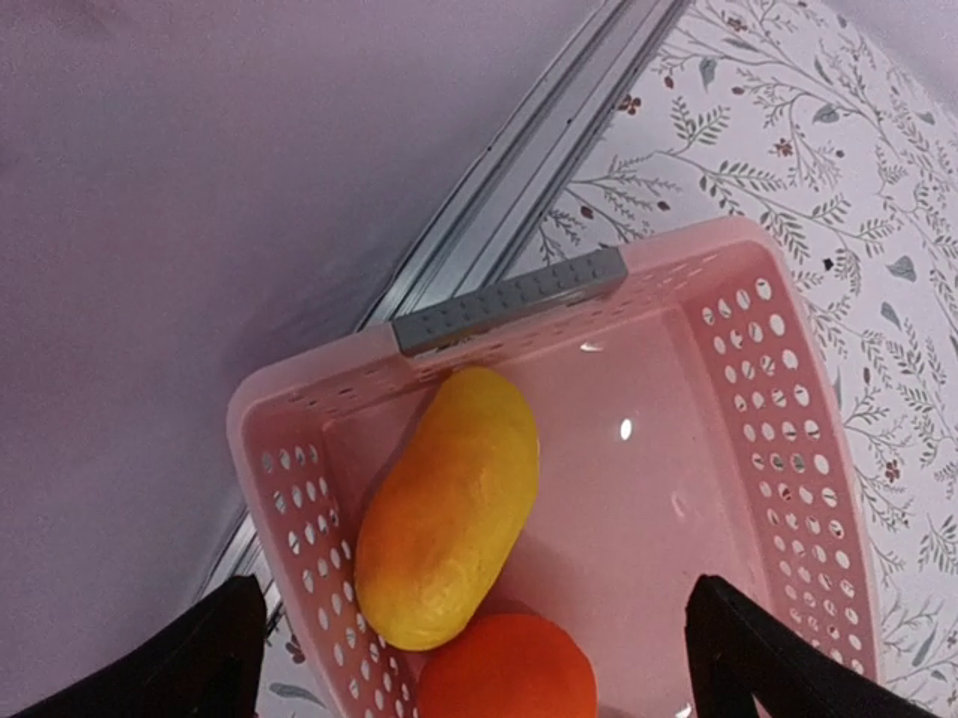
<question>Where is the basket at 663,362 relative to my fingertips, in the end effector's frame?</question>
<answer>9.3 cm right, 2.2 cm down and 15.4 cm forward</answer>
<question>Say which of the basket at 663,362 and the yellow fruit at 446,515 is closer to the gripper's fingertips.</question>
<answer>yellow fruit</answer>
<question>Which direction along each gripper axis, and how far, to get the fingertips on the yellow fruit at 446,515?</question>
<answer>1.0 cm left, 4.2 cm down and 7.2 cm forward</answer>
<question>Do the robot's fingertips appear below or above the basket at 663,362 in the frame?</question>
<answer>below</answer>
